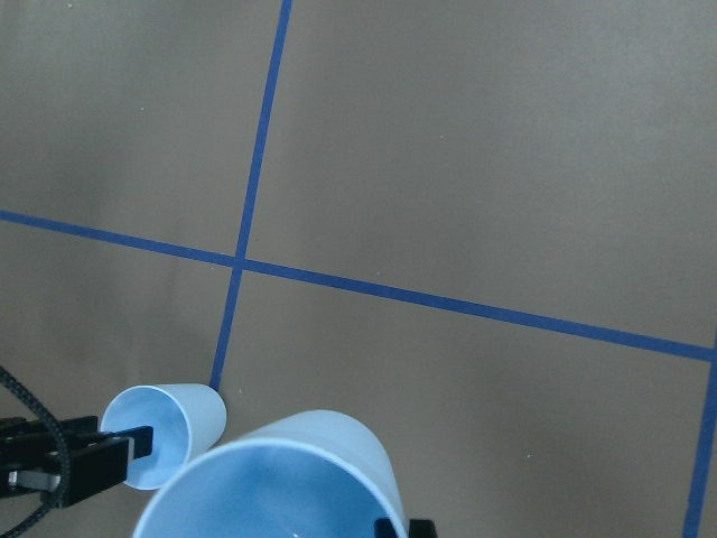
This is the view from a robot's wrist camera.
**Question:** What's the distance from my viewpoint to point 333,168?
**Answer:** Around 458mm

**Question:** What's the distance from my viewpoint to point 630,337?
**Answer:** Around 394mm

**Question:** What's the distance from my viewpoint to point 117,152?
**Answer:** Around 511mm

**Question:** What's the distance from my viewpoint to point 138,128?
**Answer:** Around 507mm

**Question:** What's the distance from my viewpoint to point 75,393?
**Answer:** Around 502mm

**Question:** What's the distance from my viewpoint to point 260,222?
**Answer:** Around 470mm

